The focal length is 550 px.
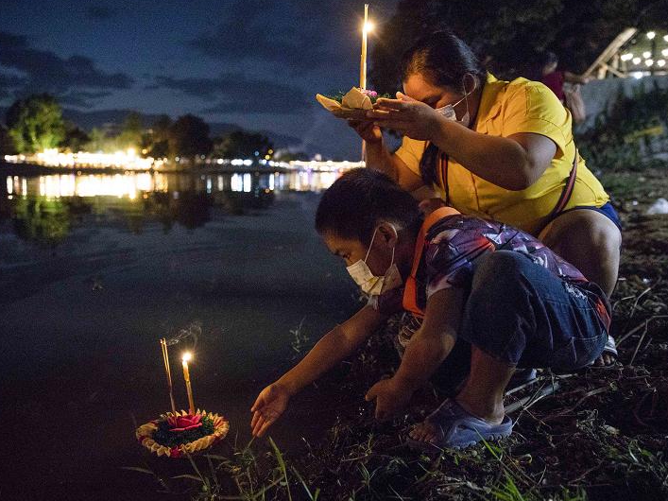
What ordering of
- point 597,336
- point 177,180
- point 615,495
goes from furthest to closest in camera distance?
point 177,180 → point 597,336 → point 615,495

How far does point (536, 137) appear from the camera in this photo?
2151 millimetres

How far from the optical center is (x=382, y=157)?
9.64ft

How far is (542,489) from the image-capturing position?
165cm

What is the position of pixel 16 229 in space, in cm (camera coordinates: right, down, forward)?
(-506, -34, 878)

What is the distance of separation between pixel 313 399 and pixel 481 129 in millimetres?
1587

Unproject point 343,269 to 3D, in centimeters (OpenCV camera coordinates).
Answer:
(11, 22, 622)

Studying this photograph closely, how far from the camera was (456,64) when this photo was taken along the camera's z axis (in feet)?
8.10

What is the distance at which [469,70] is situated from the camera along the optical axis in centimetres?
251

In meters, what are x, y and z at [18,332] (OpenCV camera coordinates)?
(-2.20, 0.57, 3.85)

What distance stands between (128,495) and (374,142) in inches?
76.7

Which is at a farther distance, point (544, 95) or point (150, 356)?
point (150, 356)

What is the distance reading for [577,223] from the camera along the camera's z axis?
7.72ft

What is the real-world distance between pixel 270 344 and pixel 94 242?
4.87m

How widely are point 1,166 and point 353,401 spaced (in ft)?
188

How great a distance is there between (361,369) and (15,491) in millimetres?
1741

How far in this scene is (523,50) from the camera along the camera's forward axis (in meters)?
17.1

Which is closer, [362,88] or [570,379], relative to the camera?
[570,379]

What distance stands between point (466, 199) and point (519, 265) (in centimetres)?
101

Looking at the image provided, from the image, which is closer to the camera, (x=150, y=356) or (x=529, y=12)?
(x=150, y=356)

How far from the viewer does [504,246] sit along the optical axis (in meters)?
1.97

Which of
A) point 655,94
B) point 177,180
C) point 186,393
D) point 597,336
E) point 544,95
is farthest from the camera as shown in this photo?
point 177,180

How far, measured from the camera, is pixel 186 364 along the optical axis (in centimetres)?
245
